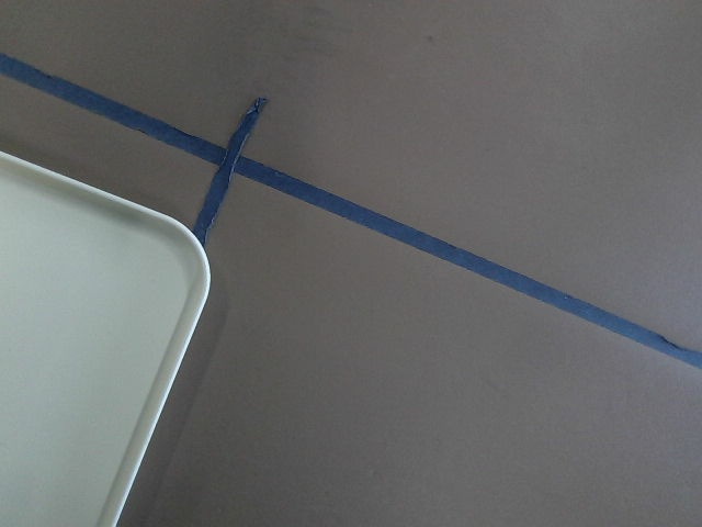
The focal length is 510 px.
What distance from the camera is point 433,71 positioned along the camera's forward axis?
297mm

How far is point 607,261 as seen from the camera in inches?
12.60

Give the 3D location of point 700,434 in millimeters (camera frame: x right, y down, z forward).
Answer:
(231, 111, 336)

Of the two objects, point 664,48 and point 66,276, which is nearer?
point 66,276

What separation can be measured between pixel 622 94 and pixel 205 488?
0.34 metres

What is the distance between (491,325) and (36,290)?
0.25m

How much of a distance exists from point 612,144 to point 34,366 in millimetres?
356

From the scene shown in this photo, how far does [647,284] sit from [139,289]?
306 mm

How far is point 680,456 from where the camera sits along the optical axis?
0.33m

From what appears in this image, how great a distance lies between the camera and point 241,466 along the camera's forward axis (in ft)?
0.94

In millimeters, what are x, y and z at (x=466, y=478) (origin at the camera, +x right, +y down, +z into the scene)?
(70, 128, 310)

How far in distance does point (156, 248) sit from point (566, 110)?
0.832 ft

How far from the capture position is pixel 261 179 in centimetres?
28.3

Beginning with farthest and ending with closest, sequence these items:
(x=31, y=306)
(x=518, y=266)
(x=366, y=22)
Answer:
(x=518, y=266) > (x=366, y=22) > (x=31, y=306)

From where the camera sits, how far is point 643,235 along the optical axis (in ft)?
1.06

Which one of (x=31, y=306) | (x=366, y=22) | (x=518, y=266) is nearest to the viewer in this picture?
(x=31, y=306)

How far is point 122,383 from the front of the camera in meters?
0.27

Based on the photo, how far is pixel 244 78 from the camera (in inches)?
11.01

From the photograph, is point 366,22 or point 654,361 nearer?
point 366,22

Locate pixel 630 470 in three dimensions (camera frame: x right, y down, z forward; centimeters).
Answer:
(18.0, 13.2, 32.8)

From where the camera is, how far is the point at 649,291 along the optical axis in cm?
32.6

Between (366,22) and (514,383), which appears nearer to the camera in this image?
(366,22)

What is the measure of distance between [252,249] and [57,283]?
102mm
